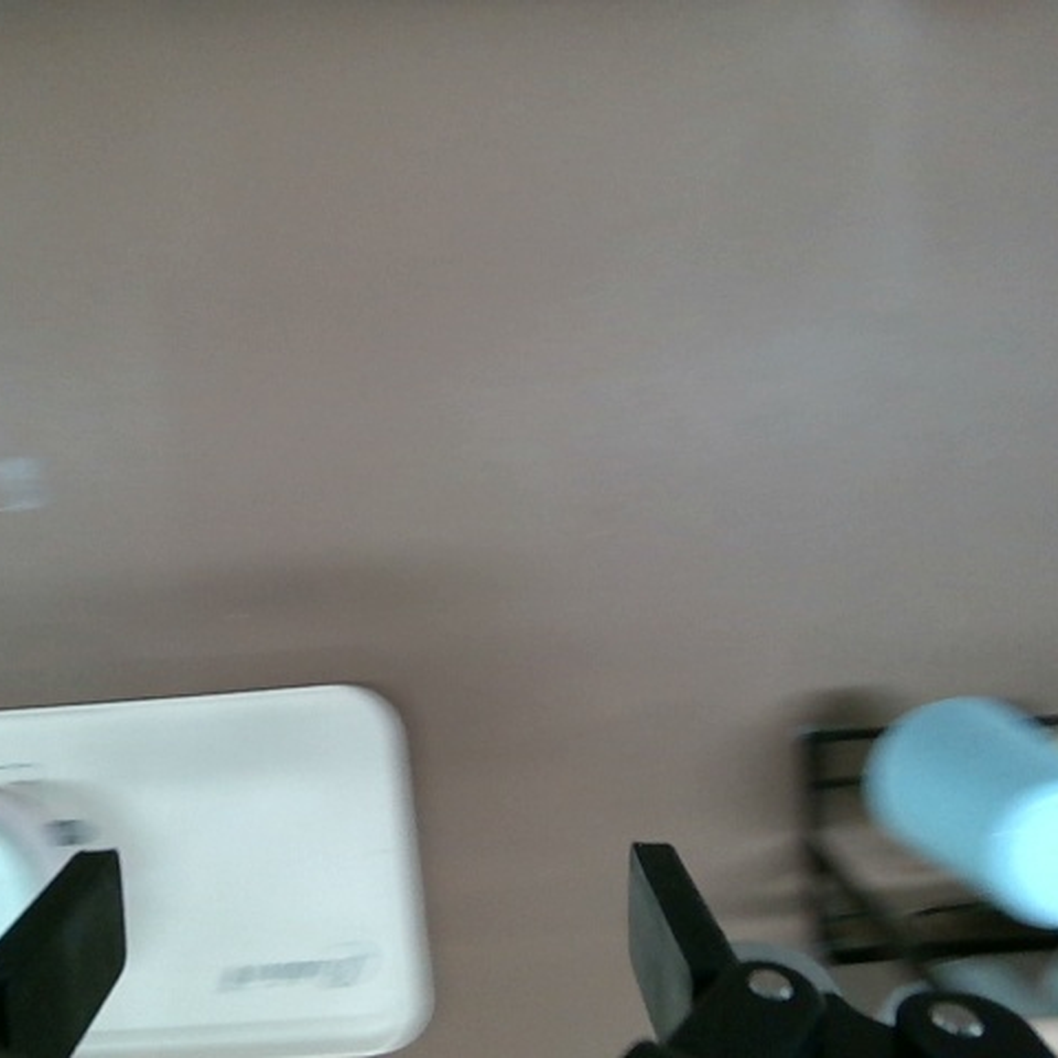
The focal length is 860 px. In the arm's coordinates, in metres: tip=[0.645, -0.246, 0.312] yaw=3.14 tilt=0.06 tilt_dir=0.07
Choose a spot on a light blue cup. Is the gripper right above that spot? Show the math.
Light blue cup: at (968, 781)
Where the gripper would land: (449, 597)
Error right in the image ≈ 0.217 m
Error up in the image ≈ -0.059 m
Image right, in the arm's axes = (cos(yaw), sin(yaw)) = (cos(3.14), sin(3.14)) = (-1.000, 0.002)
Image up, in the arm's axes = (-sin(yaw), cos(yaw)) = (-0.002, -1.000)
Move = error right · image right + error up · image up = 0.217 · (-1.000, 0.002) + (-0.059) · (-0.002, -1.000) = (-0.217, 0.059) m
Target = tip + move = (0.645, -0.246) + (-0.217, 0.059) = (0.428, -0.187) m
Length of the move = √((-0.217)² + 0.059²) = 0.225 m
Lined up (within 0.02 m)? 0.225 ≥ 0.02, so no
